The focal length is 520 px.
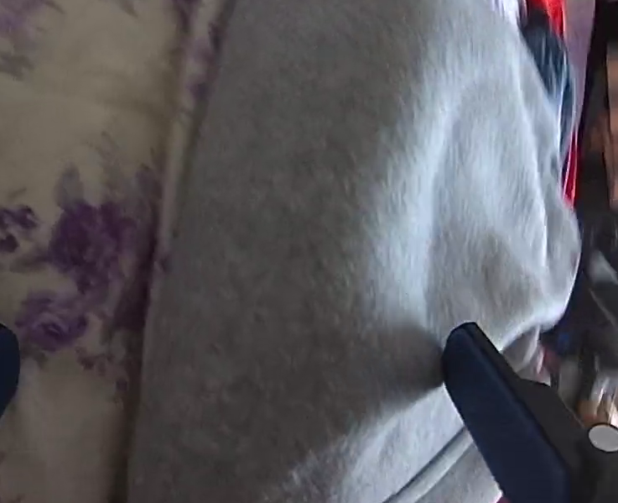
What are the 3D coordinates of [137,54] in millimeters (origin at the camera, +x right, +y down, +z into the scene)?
(-42, -49, 115)

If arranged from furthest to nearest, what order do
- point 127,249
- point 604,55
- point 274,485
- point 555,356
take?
point 604,55, point 555,356, point 127,249, point 274,485

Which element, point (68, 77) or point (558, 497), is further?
point (68, 77)

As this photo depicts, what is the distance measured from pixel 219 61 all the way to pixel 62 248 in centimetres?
6.2

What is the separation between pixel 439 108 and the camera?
4.91 inches

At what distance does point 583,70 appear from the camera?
0.799 meters

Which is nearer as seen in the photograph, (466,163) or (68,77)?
(68,77)

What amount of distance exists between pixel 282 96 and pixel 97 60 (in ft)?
0.147

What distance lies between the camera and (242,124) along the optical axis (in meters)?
0.115

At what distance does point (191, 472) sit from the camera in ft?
0.321

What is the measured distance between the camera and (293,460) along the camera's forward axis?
97 mm

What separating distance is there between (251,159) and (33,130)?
0.049 m

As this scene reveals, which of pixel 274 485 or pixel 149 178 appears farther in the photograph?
pixel 149 178

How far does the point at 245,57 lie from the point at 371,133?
37mm

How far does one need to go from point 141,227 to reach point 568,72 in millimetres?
559

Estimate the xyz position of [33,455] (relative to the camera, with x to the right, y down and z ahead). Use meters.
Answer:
(-0.063, 0.051, 0.103)

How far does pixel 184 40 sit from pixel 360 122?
0.054 meters

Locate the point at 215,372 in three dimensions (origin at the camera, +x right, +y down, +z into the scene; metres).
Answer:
(-0.019, 0.025, 0.103)

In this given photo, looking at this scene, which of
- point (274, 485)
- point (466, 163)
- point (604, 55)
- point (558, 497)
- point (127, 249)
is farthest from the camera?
point (604, 55)

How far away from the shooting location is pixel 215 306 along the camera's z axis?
0.106 m

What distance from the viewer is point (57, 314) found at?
0.107 meters

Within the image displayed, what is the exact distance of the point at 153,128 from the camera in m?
0.121

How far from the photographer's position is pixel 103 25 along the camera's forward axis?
0.348 feet
